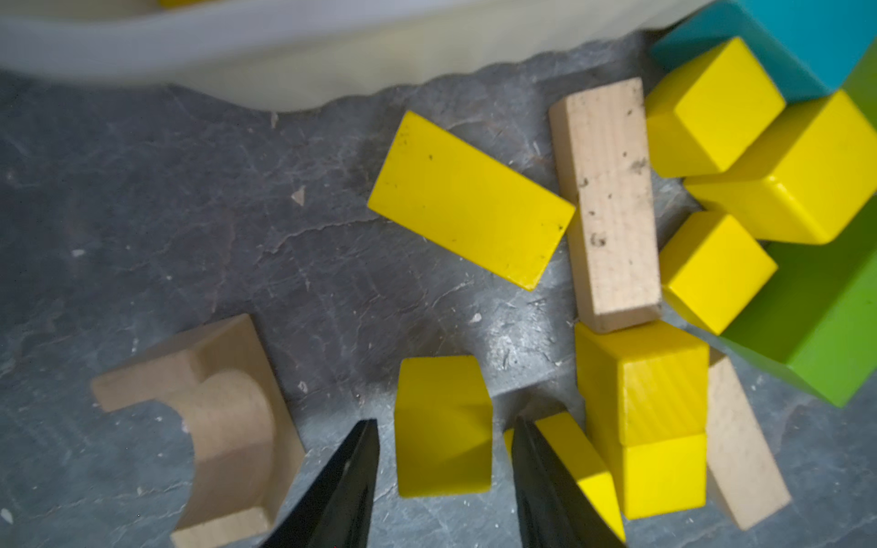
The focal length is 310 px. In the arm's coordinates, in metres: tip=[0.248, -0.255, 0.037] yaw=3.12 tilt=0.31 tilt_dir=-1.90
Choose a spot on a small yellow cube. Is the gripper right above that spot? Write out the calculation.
Small yellow cube: pixel (443, 398)
Where the gripper would land: (442, 439)
Error right in the image ~ 0.001 m
Error up in the image ~ 0.015 m
Image right, in the arm's axes = (cos(yaw), sin(yaw)) = (cos(3.12), sin(3.12)) = (-1.000, 0.022)
Image up, in the arm's axes = (-sin(yaw), cos(yaw)) = (-0.022, -1.000)
Move = error right * image right + error up * image up = 0.001 * (-1.000, 0.022) + 0.015 * (-0.022, -1.000) = (-0.001, -0.015) m
Target = tip + move = (0.248, -0.255) + (-0.001, -0.015) = (0.247, -0.270) m
Length of the move = sqrt((-0.001)**2 + (-0.015)**2) = 0.015 m
Lined up (within 0.02 m)? 0.015 < 0.02, so yes
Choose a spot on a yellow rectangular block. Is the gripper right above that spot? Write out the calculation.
Yellow rectangular block: pixel (446, 191)
Where the gripper would land: (442, 439)
Error right in the image ~ 0.002 m
Error up in the image ~ 0.071 m
Image right, in the arm's axes = (cos(yaw), sin(yaw)) = (cos(3.12), sin(3.12)) = (-1.000, 0.022)
Image up, in the arm's axes = (-sin(yaw), cos(yaw)) = (-0.022, -1.000)
Move = error right * image right + error up * image up = 0.002 * (-1.000, 0.022) + 0.071 * (-0.022, -1.000) = (-0.004, -0.071) m
Target = tip + move = (0.248, -0.255) + (-0.004, -0.071) = (0.244, -0.326) m
Length of the move = sqrt((-0.004)**2 + (-0.071)**2) = 0.071 m
Lined up (within 0.02 m)? 0.071 >= 0.02, so no
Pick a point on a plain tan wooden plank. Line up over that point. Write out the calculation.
Plain tan wooden plank: pixel (598, 120)
Where the gripper would land: (442, 439)
Error right in the image ~ 0.050 m
Error up in the image ~ 0.091 m
Image right, in the arm's axes = (cos(yaw), sin(yaw)) = (cos(3.12), sin(3.12)) = (-1.000, 0.022)
Image up, in the arm's axes = (-sin(yaw), cos(yaw)) = (-0.022, -1.000)
Move = error right * image right + error up * image up = 0.050 * (-1.000, 0.022) + 0.091 * (-0.022, -1.000) = (-0.052, -0.090) m
Target = tip + move = (0.248, -0.255) + (-0.052, -0.090) = (0.196, -0.345) m
Length of the move = sqrt((-0.052)**2 + (-0.090)**2) = 0.104 m
Lined up to begin with (within 0.02 m)? 0.104 >= 0.02, so no
